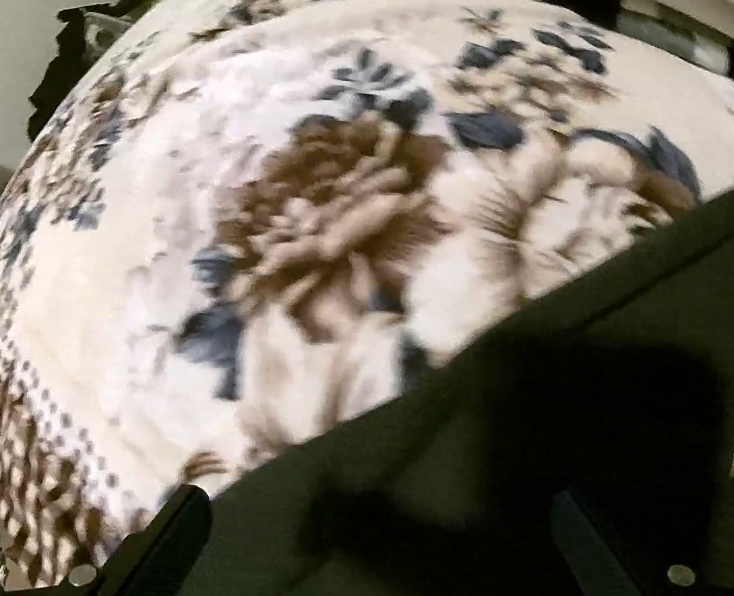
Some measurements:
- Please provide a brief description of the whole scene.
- A cream fabric printed with large brown and pale flowers and dark blue-grey leaves fills much of the view. A dark, plain surface covers the lower right, and the two dark fingers of a gripper are visible along the bottom edge. A brown and cream checked pattern with a dotted border appears at the lower left.
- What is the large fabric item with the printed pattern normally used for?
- It is normally used to cover a bed or to keep a person warm.
- Say whether the spot at 262,335 sits closer to the lens than the spot at 216,54 does.
- Yes
- What depth does the camera see the floral blanket near 309,232 at? Roughly is fine.
- About 0.23 m
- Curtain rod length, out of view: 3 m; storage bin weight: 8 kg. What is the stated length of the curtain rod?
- The stated length of the curtain rod is 3 m.
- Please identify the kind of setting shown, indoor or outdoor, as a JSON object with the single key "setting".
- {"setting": "indoor"}
